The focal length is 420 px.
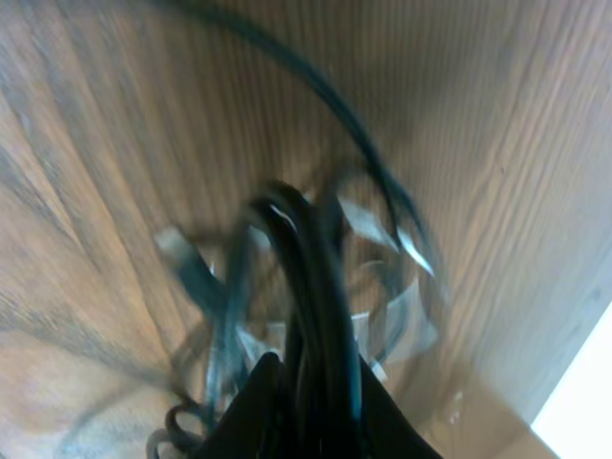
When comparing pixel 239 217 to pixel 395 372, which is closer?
pixel 239 217

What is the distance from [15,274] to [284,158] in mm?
93

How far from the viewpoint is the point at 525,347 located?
491 mm

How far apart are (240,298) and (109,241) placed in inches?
2.53

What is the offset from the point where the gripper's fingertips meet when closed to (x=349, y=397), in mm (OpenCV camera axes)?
(8, -4, -22)

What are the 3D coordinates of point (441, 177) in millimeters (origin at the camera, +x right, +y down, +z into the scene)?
(68, -26, 206)

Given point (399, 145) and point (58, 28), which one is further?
point (399, 145)

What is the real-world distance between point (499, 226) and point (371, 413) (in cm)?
23.5

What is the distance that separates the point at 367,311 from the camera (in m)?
0.25

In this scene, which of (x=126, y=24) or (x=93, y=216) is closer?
(x=126, y=24)

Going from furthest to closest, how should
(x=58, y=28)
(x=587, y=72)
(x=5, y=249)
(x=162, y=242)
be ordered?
(x=587, y=72), (x=162, y=242), (x=5, y=249), (x=58, y=28)

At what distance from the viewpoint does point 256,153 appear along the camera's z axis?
0.472 ft

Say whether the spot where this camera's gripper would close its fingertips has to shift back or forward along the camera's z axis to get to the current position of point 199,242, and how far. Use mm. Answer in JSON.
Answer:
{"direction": "forward", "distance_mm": 58}

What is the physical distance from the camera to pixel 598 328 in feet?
2.11

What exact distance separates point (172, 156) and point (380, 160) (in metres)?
0.09

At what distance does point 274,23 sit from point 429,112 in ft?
0.27

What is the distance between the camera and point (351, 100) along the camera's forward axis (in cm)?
15.0

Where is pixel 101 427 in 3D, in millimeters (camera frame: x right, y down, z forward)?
(-93, 90, 187)

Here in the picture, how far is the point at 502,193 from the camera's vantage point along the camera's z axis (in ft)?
0.81

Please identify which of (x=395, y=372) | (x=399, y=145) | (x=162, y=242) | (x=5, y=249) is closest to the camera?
(x=5, y=249)

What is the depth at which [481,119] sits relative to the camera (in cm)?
19.4

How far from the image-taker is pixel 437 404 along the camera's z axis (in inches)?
17.23

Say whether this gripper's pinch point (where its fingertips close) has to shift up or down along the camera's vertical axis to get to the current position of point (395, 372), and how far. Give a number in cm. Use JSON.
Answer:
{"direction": "down", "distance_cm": 7.9}

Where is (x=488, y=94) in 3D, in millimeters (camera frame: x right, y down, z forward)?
(84, -61, 187)

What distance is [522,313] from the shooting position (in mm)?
402

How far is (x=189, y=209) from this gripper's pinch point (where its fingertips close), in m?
0.07

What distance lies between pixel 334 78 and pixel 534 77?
0.12m
